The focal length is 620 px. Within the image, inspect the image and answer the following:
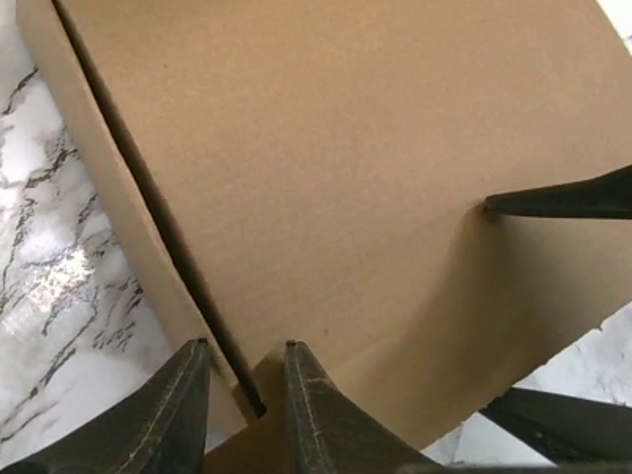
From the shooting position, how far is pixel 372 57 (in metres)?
0.184

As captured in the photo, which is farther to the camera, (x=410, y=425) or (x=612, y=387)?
(x=612, y=387)

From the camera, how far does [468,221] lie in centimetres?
18.3

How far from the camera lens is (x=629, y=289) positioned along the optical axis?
205 mm

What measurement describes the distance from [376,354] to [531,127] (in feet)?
0.311

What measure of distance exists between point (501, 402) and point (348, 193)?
0.245 feet

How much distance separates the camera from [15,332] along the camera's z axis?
157 millimetres

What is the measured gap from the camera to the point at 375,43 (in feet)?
0.612

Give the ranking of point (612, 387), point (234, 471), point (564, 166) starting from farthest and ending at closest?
1. point (612, 387)
2. point (564, 166)
3. point (234, 471)

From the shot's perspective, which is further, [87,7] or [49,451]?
[87,7]

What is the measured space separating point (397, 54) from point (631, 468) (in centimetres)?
16.8

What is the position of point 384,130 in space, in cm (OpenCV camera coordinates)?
(1.9, -3.0, 17.9)

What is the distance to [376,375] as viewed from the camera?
15.9 cm

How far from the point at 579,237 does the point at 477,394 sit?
0.212ft

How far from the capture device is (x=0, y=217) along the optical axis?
0.162 meters

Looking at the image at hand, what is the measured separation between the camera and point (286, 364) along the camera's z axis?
131 mm

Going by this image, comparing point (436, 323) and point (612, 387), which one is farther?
point (612, 387)

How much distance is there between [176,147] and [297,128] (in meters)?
0.034

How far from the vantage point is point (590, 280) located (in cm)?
19.9

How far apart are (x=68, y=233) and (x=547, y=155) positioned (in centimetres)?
14.9

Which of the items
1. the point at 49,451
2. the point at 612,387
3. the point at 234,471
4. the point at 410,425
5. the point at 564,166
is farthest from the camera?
the point at 612,387

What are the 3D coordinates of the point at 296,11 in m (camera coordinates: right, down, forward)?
(-0.006, -0.063, 0.178)

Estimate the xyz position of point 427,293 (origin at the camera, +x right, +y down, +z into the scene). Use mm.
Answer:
(30, 15, 171)
